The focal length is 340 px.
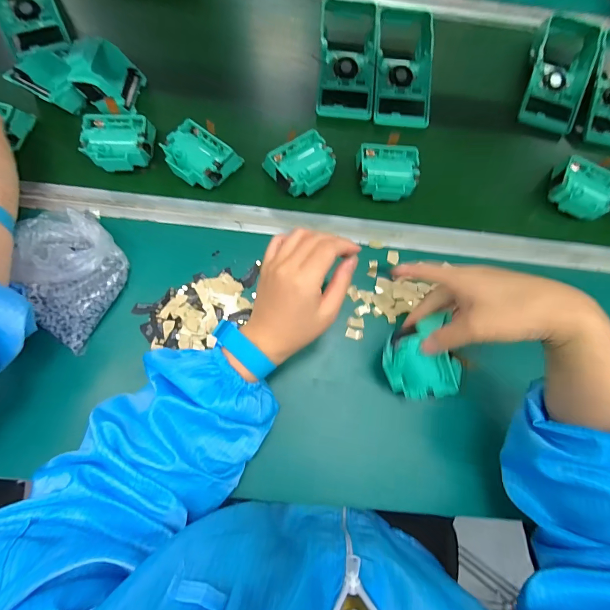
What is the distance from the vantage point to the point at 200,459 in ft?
1.015

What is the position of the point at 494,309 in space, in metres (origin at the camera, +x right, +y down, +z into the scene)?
(0.154, 0.004, 0.280)

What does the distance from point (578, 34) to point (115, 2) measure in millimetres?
1127

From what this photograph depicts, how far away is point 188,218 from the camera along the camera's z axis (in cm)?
43.0

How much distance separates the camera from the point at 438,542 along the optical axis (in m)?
0.462

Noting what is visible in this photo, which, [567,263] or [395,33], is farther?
[395,33]

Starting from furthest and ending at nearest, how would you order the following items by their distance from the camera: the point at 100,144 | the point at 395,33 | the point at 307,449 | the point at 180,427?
the point at 395,33, the point at 100,144, the point at 307,449, the point at 180,427

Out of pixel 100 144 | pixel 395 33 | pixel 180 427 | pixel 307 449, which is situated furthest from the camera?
pixel 395 33

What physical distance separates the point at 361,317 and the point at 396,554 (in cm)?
23.2

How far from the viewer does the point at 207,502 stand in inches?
12.19

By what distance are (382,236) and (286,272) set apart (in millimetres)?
190

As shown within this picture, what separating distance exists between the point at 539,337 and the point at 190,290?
347 mm

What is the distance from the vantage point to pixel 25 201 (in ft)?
1.404

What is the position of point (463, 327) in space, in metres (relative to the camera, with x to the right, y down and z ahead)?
(0.137, 0.020, 0.297)

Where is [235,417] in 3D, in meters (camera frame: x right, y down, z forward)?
(-0.061, 0.099, 0.303)

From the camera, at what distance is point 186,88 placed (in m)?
1.200

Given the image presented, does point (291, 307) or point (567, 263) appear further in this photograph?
point (567, 263)

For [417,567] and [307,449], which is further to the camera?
[307,449]

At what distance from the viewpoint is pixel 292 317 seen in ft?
1.020

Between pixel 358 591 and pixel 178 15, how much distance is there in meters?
1.424

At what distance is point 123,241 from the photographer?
1.405 ft

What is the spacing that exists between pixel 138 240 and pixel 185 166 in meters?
0.109

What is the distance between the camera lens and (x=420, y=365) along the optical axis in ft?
1.164
